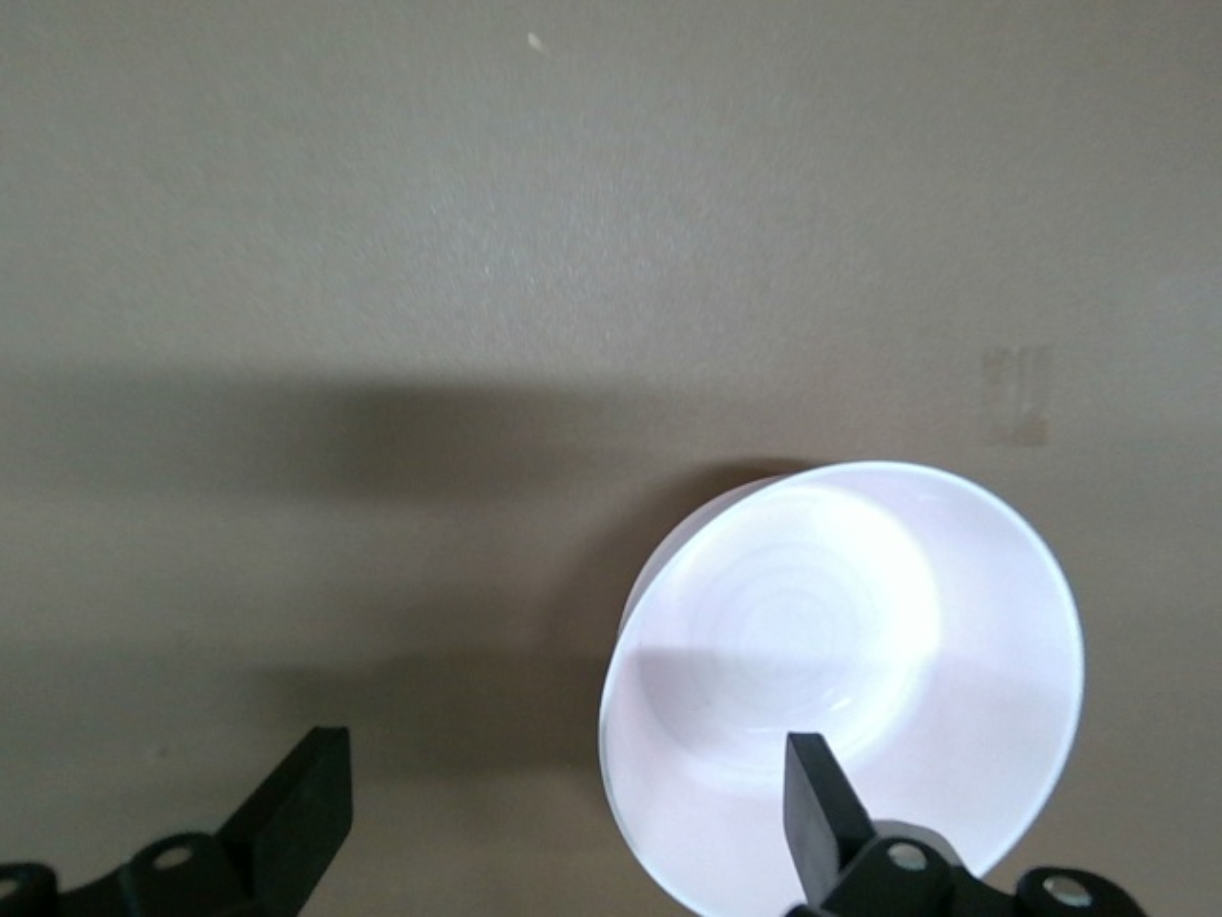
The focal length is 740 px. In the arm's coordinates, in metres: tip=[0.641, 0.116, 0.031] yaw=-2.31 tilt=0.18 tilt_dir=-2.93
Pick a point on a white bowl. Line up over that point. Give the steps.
White bowl: at (875, 606)
Spot straight below the gripper: (556, 659)
Gap right in the image ≈ 0.094 m
Gap up in the image ≈ 0.010 m
Image right, in the arm's axes = (cos(yaw), sin(yaw)) = (cos(-2.31), sin(-2.31)) = (-0.674, -0.739)
Image up, in the arm's axes = (-sin(yaw), cos(yaw)) = (0.739, -0.674)
Move = gap right · image right + gap up · image up = 0.094 · (-0.674, -0.739) + 0.010 · (0.739, -0.674) = (-0.056, -0.076) m
Goal = tip + move = (0.641, 0.116) + (-0.056, -0.076) = (0.585, 0.040) m
Length of the move = √((-0.056)² + (-0.076)²) = 0.094 m
Lined up before moving (within 0.02 m)? 0.094 ≥ 0.02, so no
